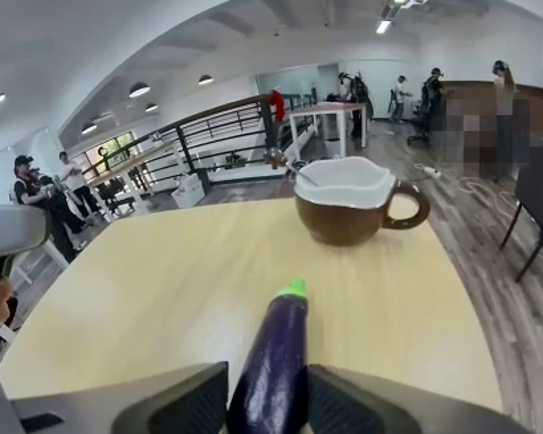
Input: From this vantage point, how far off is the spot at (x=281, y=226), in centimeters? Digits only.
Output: 25.2
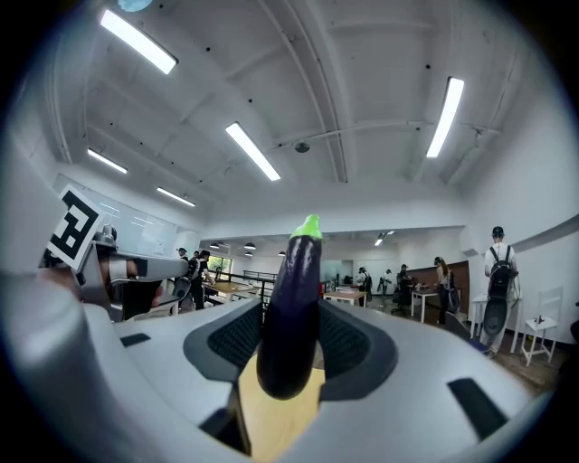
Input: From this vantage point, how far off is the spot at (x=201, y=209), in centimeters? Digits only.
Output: 509.0
